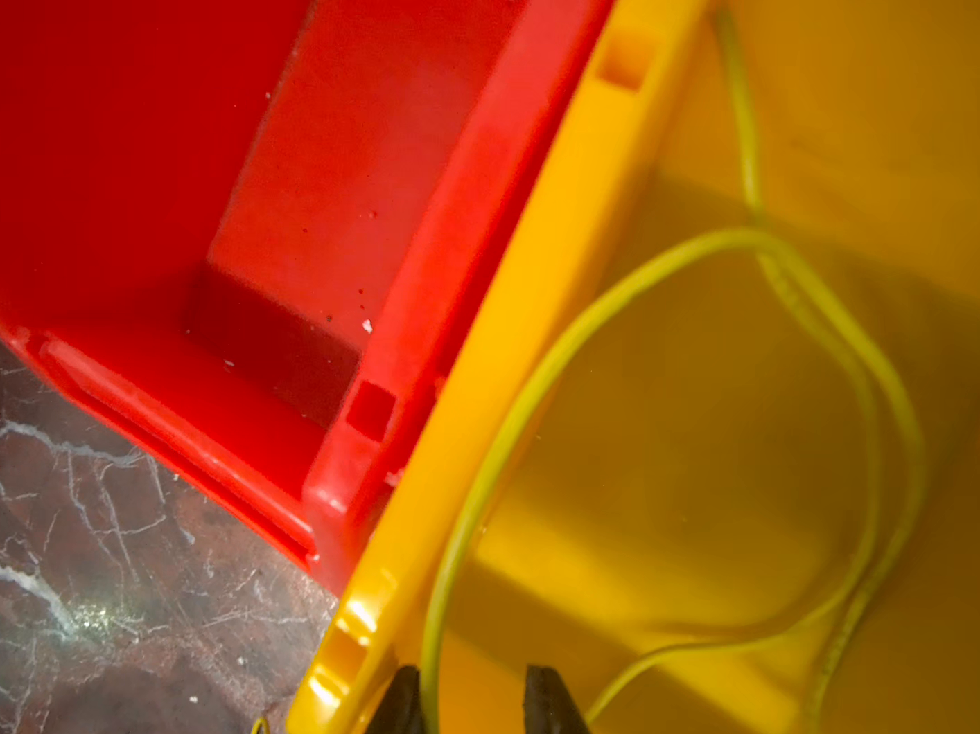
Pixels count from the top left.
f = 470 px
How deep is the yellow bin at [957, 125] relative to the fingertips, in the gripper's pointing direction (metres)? 0.070 m
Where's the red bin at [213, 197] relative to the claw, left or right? Left
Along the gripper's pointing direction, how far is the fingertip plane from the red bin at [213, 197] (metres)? 0.104 m
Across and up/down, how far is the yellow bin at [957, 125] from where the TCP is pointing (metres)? 0.116 m right, 0.097 m up
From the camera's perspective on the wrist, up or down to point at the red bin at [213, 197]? Up
